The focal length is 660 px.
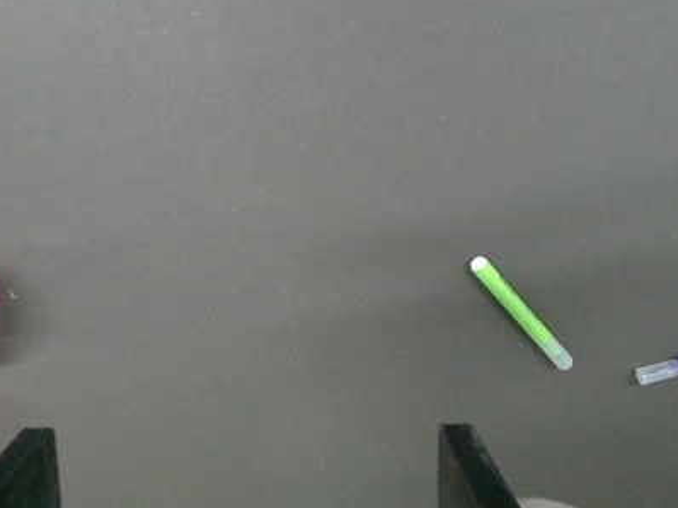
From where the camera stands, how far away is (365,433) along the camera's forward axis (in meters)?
0.61

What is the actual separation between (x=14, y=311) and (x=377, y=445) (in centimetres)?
34.5

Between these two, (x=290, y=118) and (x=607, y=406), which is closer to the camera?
(x=290, y=118)

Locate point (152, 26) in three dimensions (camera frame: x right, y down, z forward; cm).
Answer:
(-14.8, -18.0, 50.4)

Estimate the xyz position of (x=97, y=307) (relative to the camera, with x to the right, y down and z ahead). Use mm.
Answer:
(-209, 47, 562)

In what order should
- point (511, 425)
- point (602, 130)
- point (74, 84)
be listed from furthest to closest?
1. point (511, 425)
2. point (602, 130)
3. point (74, 84)

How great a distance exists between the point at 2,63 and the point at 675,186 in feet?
1.85

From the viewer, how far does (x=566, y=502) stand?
64.7 centimetres

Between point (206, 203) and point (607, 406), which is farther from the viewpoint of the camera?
point (607, 406)

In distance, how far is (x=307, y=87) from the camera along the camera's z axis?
0.53 metres

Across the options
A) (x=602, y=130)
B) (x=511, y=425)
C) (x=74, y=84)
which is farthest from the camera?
(x=511, y=425)

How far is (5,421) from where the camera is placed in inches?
22.95

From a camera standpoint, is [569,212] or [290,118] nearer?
[290,118]

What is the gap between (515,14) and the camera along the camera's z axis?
0.52 metres

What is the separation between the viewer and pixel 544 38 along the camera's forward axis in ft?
1.74

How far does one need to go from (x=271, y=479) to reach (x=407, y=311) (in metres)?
0.20

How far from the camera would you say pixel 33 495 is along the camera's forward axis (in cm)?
13.6

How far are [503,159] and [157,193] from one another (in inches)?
11.38

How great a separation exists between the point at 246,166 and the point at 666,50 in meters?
0.35

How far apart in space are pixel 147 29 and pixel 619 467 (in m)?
0.57

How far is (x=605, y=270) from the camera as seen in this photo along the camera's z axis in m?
0.59

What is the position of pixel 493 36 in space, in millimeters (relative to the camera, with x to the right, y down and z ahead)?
(123, -174, 527)

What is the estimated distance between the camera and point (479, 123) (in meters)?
0.55
